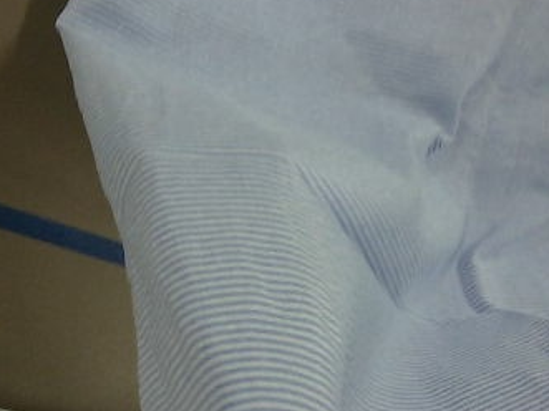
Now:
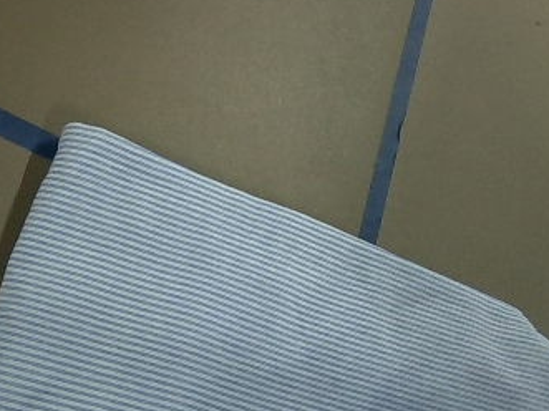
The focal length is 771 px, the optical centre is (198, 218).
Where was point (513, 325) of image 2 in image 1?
out of view
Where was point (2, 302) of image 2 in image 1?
out of view
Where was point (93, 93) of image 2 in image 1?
out of view
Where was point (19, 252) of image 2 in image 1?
out of view
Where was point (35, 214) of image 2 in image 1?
out of view
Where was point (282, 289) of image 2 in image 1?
out of view
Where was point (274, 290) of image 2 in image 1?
out of view
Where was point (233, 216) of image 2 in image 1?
out of view
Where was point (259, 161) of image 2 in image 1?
out of view
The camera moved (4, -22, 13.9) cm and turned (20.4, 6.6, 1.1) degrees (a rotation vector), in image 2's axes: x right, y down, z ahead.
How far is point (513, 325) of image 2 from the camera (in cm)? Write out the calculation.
Match in image 1: out of view, so can't triangulate
Depth ≈ 35.8 cm
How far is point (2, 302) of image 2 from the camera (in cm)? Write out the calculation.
Match in image 1: out of view, so can't triangulate
Depth ≈ 26.3 cm
